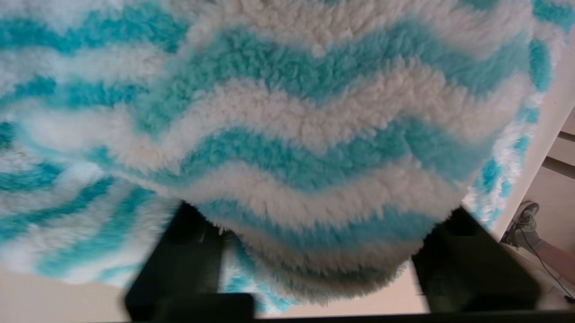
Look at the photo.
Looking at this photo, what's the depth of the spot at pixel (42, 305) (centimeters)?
Maybe 12.2 centimeters.
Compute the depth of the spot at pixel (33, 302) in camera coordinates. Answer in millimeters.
It's about 120 millimeters away.
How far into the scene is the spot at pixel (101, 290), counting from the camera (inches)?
About 5.2 inches.
